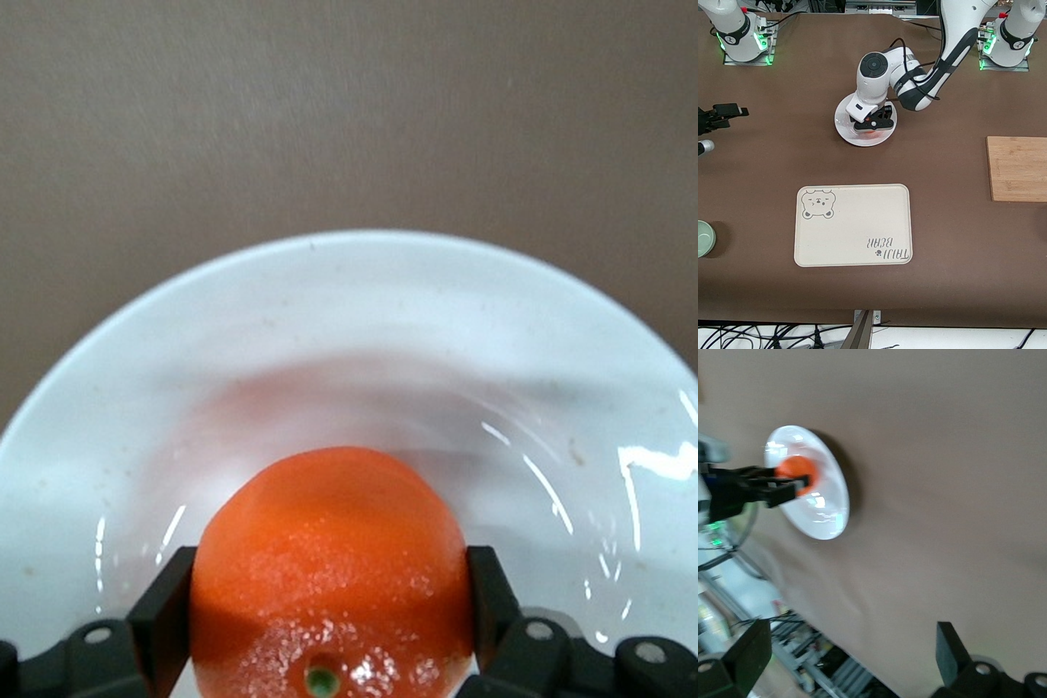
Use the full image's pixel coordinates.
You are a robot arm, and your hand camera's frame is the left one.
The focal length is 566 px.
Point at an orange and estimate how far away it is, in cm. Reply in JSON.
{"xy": [326, 559], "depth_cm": 12.3}
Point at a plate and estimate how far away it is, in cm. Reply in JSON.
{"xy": [381, 335], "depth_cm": 15.2}
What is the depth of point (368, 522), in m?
0.129
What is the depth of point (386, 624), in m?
0.120
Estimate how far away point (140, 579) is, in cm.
17.3
